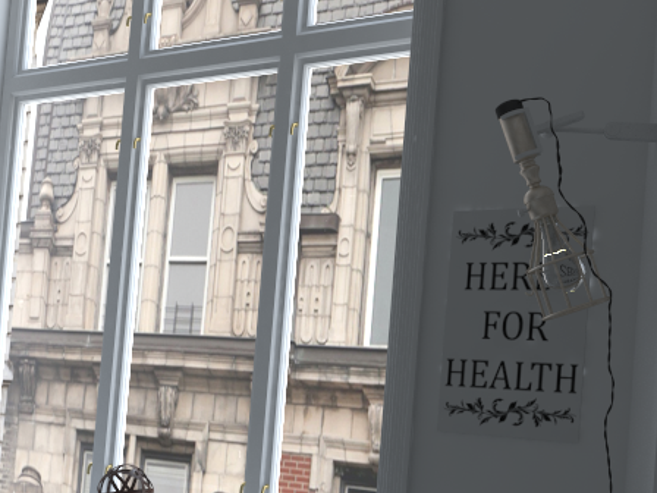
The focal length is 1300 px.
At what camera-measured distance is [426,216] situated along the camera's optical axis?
9.11 feet

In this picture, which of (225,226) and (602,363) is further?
(225,226)

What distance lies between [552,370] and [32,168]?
6.85ft

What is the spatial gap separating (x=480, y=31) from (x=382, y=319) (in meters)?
0.79

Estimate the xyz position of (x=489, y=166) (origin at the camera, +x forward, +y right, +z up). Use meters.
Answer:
(2.72, 0.33, 0.16)

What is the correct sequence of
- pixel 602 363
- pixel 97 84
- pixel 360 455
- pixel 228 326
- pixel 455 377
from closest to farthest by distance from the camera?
pixel 602 363 → pixel 455 377 → pixel 360 455 → pixel 228 326 → pixel 97 84

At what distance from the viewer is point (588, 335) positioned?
8.32 feet

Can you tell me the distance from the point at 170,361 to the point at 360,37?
1027 mm

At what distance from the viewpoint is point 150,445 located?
3614mm

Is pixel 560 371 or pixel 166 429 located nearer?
pixel 560 371

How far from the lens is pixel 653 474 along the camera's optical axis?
7.04ft

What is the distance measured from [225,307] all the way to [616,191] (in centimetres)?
131

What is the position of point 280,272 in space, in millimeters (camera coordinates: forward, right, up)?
(3405, -125, -68)

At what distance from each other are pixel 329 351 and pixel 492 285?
74cm

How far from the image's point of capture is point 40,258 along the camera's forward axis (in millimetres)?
3991

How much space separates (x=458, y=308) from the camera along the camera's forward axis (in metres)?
2.71

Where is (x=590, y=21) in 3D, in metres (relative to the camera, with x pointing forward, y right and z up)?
(2.64, 0.51, 0.44)

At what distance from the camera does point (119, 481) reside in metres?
3.66

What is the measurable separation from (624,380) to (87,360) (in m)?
1.84

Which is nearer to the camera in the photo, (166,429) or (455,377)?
(455,377)

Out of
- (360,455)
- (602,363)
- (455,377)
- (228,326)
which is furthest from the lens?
(228,326)

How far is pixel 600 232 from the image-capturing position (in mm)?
2556

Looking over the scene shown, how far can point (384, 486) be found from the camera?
2.75 metres
